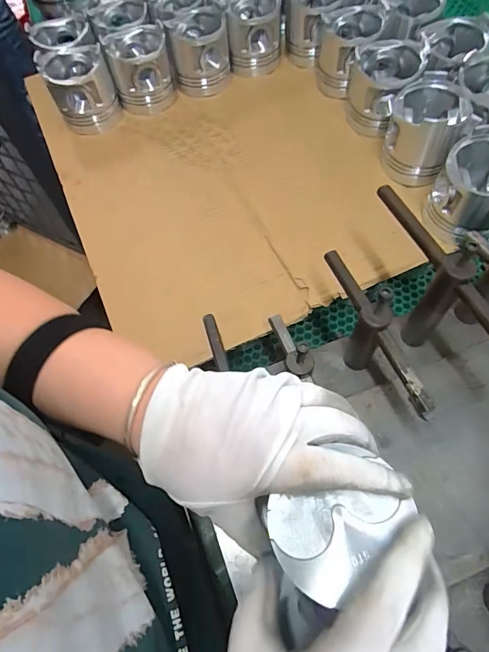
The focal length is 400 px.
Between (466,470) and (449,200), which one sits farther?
(449,200)

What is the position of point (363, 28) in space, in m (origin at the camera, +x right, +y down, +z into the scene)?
(0.168, -0.419, 0.566)

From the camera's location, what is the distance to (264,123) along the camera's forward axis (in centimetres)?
57.5

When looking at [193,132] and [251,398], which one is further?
[193,132]

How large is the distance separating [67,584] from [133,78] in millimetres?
598

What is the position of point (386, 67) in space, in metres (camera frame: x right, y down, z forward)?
(0.191, -0.347, 0.540)

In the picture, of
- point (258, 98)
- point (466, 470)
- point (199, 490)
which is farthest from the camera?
point (258, 98)

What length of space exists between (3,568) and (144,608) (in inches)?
3.62

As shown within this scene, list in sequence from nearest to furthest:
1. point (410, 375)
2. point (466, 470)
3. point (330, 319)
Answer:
point (410, 375) < point (466, 470) < point (330, 319)

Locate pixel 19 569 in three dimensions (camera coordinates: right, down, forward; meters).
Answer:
(-0.072, 0.078, 0.129)

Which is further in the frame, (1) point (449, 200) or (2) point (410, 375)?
(1) point (449, 200)

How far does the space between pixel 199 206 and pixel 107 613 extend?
43.5cm

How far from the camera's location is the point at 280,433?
0.748 feet

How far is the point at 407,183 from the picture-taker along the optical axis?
50.3 centimetres

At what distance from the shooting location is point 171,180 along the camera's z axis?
528 millimetres

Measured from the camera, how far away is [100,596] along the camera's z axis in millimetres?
164

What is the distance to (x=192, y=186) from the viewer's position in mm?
525

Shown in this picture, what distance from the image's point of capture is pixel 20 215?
1.528 metres

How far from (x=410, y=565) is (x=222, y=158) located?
20.01 inches

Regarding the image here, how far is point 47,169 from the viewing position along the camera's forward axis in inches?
44.51

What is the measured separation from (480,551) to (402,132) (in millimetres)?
423

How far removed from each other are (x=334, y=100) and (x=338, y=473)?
56.1cm

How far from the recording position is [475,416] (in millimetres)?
338
